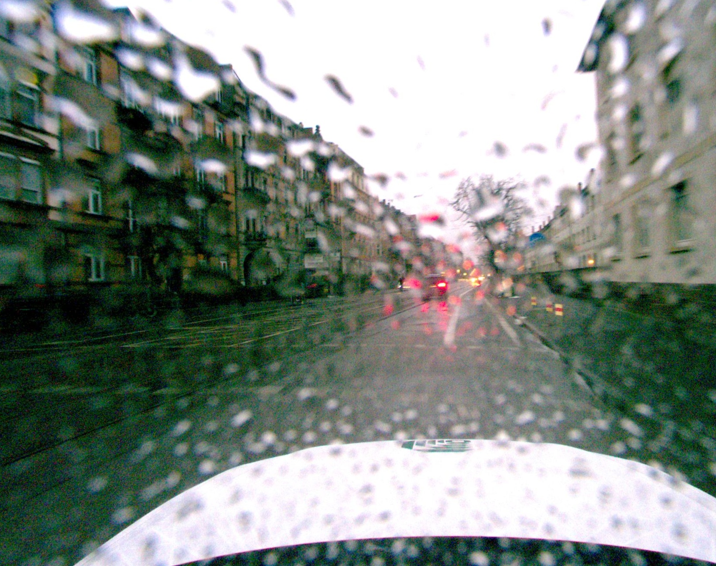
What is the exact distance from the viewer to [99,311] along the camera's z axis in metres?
20.6

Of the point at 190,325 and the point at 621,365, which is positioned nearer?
the point at 621,365

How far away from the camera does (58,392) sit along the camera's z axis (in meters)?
7.37

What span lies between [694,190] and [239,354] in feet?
35.7

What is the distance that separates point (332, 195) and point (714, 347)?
55.8 meters

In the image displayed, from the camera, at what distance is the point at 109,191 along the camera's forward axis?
25293 millimetres

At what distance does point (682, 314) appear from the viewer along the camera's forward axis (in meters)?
9.14

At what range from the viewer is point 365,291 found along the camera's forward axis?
171ft

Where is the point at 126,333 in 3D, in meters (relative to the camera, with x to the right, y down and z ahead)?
(-10.37, 2.30, 21.78)

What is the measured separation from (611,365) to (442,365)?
2.86 metres

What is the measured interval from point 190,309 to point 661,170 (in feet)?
75.9

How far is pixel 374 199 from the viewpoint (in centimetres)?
7899

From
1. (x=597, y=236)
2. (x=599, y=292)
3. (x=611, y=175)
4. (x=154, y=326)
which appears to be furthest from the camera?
(x=597, y=236)

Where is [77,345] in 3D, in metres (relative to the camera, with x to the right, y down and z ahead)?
(-11.19, 2.52, 19.66)

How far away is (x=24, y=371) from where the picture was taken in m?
9.75

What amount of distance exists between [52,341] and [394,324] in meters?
11.1

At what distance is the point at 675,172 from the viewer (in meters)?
9.30

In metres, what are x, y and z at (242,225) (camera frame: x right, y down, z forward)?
(-9.59, -5.00, 39.12)

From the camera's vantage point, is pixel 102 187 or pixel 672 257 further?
pixel 102 187

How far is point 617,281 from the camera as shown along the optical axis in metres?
14.3

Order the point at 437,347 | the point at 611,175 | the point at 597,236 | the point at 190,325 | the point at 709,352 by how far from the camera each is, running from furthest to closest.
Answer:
the point at 597,236 > the point at 190,325 > the point at 611,175 > the point at 437,347 > the point at 709,352

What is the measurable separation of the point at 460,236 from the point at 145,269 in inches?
853

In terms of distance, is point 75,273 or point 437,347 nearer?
point 437,347
